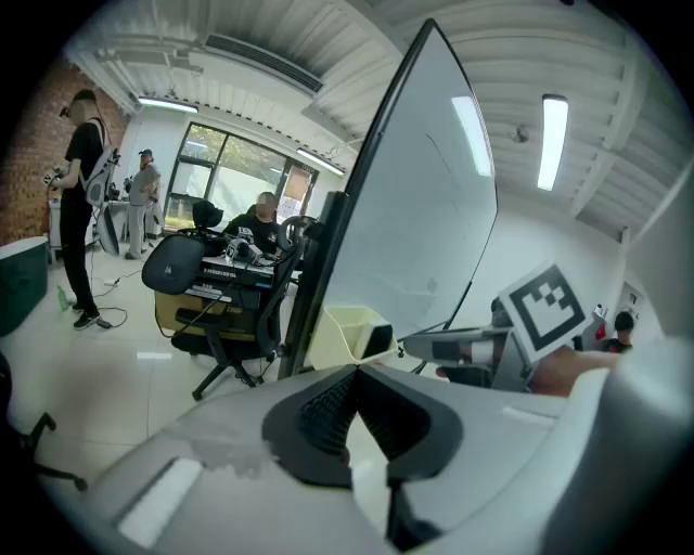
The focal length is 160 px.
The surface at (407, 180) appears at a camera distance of 0.256 m.
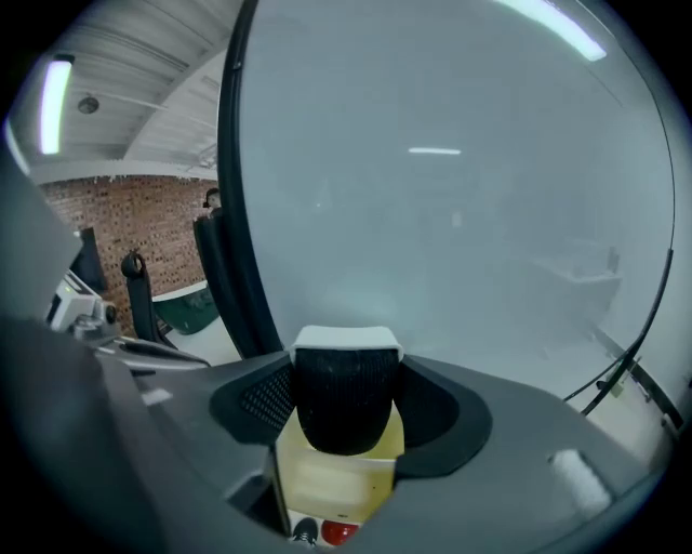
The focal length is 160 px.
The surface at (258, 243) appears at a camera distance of 0.084 m.
